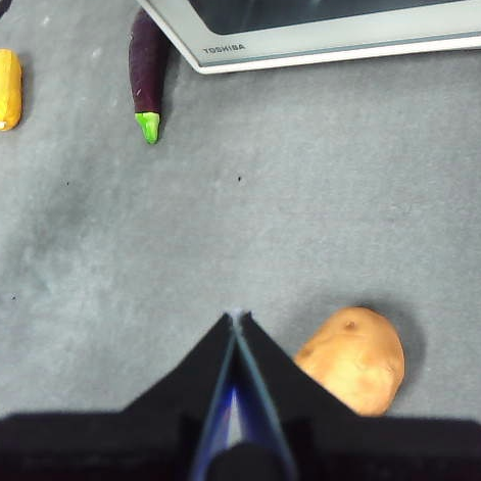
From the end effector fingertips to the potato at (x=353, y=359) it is 0.166 metres.
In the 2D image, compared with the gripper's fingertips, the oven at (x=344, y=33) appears higher.
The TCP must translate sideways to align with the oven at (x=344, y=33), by 0.081 metres to the right.
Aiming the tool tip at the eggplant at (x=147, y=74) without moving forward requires 0.092 metres to the left and 0.055 metres up.
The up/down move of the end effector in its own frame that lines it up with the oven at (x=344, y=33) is 0.088 metres up.
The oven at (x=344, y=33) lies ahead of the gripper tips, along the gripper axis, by 0.273 metres.
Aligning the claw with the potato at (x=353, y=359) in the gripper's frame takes 0.069 metres to the right and 0.098 metres down.
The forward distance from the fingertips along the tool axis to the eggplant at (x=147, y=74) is 0.379 metres.
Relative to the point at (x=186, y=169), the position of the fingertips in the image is lower.
